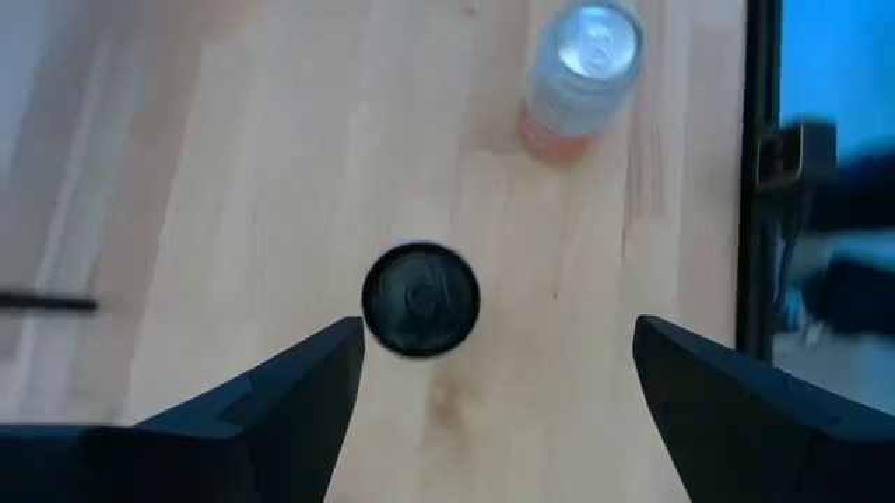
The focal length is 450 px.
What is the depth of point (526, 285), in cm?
36.1
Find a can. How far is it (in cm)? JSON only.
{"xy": [585, 71], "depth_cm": 25.9}
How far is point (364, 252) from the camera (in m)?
0.366
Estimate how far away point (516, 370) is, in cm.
35.2
